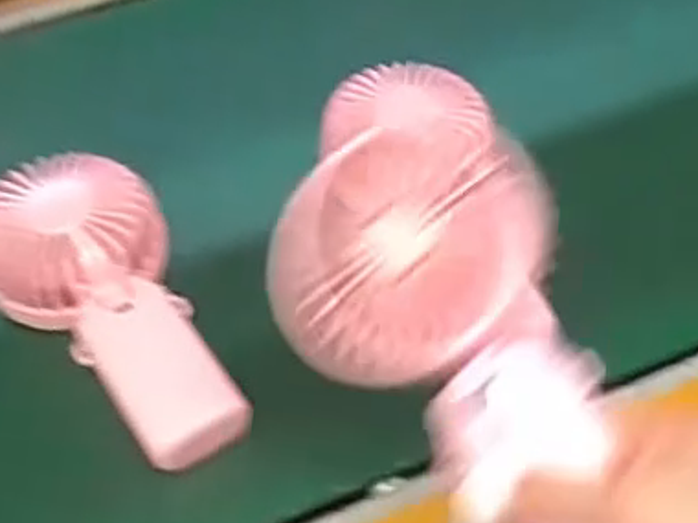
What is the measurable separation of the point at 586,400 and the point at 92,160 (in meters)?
0.308

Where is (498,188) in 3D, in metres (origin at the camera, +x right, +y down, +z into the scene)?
(0.051, -0.025, 0.377)

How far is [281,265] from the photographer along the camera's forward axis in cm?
39.7

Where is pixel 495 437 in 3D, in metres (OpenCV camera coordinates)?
(0.047, 0.056, 0.353)

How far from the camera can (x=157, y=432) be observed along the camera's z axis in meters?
0.476

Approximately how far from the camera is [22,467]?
0.536 m

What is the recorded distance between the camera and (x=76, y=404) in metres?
0.550

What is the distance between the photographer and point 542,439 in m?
0.346

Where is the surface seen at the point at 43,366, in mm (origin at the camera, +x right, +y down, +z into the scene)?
(-145, 50, 541)

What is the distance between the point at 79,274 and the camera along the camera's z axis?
0.524m

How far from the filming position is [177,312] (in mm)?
514

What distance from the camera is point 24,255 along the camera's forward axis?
0.534m

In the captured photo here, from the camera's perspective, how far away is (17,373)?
1.766 ft
